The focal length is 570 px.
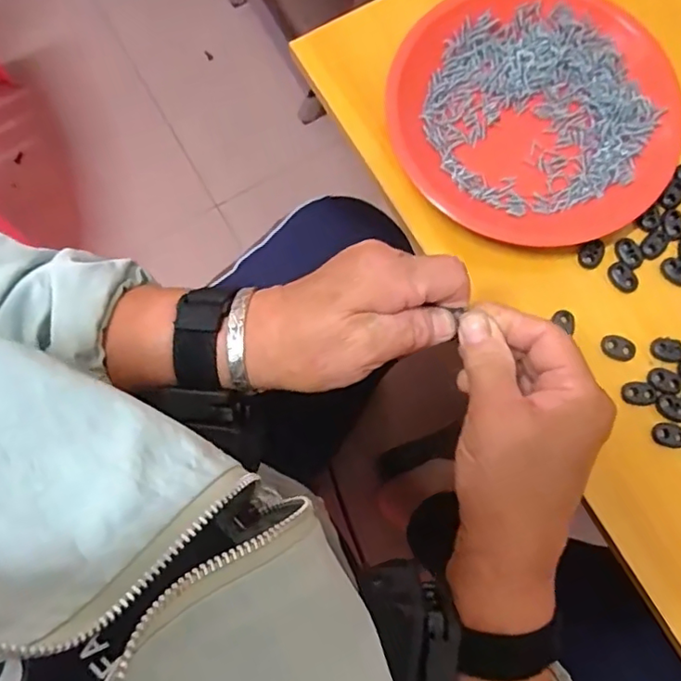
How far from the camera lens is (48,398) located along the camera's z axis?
0.195 m

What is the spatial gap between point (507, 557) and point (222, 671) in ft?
0.436

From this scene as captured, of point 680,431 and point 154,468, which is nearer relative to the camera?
point 154,468

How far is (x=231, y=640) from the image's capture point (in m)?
0.174

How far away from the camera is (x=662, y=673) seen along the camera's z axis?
0.381 m

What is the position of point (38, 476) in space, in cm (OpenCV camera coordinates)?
(-9.6, 4.3, 18.5)

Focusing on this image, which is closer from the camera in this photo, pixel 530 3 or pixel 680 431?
pixel 680 431

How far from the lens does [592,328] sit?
1.220ft

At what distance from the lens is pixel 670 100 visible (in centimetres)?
38.4

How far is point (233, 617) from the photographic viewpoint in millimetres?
176

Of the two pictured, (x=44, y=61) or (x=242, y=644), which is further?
(x=44, y=61)

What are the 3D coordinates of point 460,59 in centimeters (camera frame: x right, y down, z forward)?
(8.6, -20.0, 41.0)

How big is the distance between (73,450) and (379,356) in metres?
0.133

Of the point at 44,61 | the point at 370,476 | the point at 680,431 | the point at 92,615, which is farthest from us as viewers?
the point at 44,61

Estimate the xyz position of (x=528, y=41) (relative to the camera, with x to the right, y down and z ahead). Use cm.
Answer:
(13.5, -21.4, 40.9)

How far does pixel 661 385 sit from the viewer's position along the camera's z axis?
14.19 inches

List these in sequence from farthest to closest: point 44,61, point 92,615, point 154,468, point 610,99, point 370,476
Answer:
point 44,61, point 370,476, point 610,99, point 154,468, point 92,615

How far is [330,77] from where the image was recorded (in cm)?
44.0

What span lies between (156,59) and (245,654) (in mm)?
1209

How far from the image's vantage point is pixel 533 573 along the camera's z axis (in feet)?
0.818

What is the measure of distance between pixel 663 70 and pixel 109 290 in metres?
0.385

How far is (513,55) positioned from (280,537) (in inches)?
14.83

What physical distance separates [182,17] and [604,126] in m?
0.940
